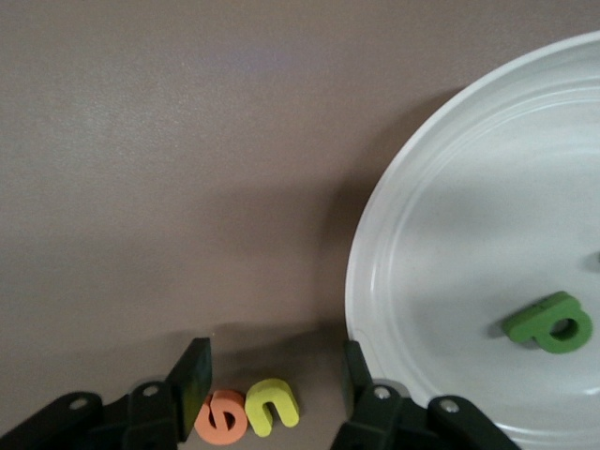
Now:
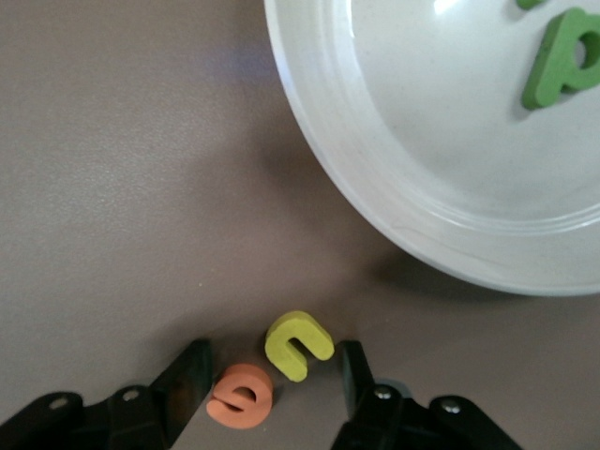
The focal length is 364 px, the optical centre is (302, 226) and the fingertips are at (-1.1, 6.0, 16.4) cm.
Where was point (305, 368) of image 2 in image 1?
[270, 428]
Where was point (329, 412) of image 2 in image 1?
out of view
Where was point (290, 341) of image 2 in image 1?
[267, 404]
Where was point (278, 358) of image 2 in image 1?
[253, 414]
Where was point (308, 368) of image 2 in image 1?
[272, 429]
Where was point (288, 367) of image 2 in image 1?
[258, 423]
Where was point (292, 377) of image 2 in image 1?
[258, 432]
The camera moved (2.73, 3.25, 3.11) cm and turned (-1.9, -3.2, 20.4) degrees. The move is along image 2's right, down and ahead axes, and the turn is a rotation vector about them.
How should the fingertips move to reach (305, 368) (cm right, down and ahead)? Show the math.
In image 1: (270, 428)
Lens distortion: small
Corrected for the turn = (270, 428) rotated by (1.9, 3.2, -20.4) degrees = (359, 408)
Shift in x = 359 − 305 = 54 px
Pixels from centre = 359 − 302 = 57 px
Depth = (focal length × move right − pixels from centre × move ahead) / shift = (364 × 2.73 − 57 × 3.11) / 54 = (993.72 − 177.27) / 54 = 816.45 / 54 = 15.1 cm
Right of the camera = (x − centre x) × depth / focal length = (305 − 302) × 15.1 / 364 = 0.1 cm
Down from the camera = (y − centre y) × depth / focal length = (368 − 226) × 15.1 / 364 = 5.9 cm
Offset = (right, down, depth) − fingertips = (0.1, 5.9, 15.1) − (-1.1, 6.0, 16.4) = (1.2, -0.1, -1.3) cm
If I closed now, would that point be between the fingertips? yes
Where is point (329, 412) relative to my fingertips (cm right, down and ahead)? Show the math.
In image 1: out of view, so can't triangulate
Depth ≈ 15.9 cm
Right of the camera = (x − centre x) × depth / focal length = (329 − 302) × 15.9 / 364 = 1.2 cm
Down from the camera = (y − centre y) × depth / focal length = (412 − 226) × 15.9 / 364 = 8.1 cm
Offset = (right, down, depth) − fingertips = (1.2, 8.1, 15.9) − (-1.1, 6.0, 16.4) = (2.3, 2.1, -0.5) cm
If I closed now, would that point be between the fingertips? no
